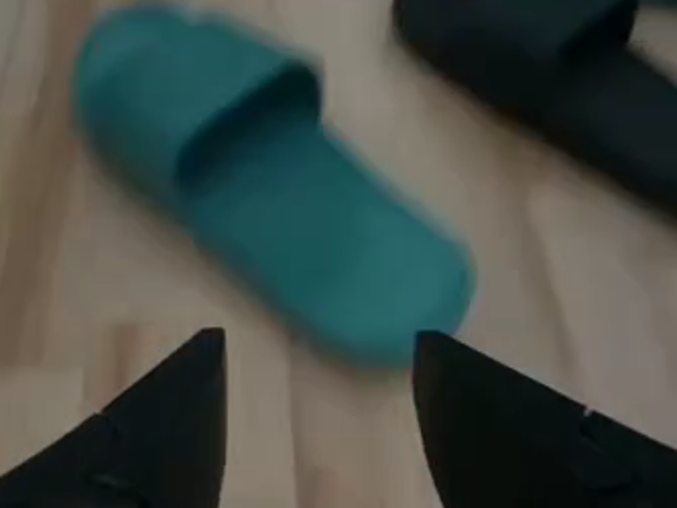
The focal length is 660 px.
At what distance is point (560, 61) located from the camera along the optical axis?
1.252ft

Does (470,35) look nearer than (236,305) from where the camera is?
No

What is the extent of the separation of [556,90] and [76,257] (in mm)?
278

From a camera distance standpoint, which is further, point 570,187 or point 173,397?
point 570,187

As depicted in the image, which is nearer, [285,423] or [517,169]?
[285,423]

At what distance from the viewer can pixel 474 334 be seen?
0.326 metres

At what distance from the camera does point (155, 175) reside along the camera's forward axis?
0.297 meters

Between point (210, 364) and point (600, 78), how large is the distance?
366 mm

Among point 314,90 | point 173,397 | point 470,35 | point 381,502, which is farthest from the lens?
point 470,35

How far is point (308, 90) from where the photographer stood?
1.078ft

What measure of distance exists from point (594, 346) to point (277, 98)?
19.6 centimetres

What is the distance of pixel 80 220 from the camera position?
321 mm

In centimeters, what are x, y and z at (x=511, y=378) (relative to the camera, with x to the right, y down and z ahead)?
(2.2, 1.6, 8.8)

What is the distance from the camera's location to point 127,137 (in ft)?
0.990

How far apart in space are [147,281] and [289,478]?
11.4cm

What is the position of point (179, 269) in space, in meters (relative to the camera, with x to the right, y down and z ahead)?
(-0.078, 0.007, 0.317)

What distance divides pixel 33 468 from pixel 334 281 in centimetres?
23.5

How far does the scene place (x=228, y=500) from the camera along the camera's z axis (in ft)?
0.873

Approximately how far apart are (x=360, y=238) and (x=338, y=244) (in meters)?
0.011

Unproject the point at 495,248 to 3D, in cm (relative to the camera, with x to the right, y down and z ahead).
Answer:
(8.0, -0.3, 35.5)

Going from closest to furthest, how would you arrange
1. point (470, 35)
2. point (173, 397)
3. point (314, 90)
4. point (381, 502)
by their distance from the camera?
point (173, 397) < point (381, 502) < point (314, 90) < point (470, 35)

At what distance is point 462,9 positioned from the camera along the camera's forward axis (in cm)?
40.9

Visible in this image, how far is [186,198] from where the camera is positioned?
0.304m
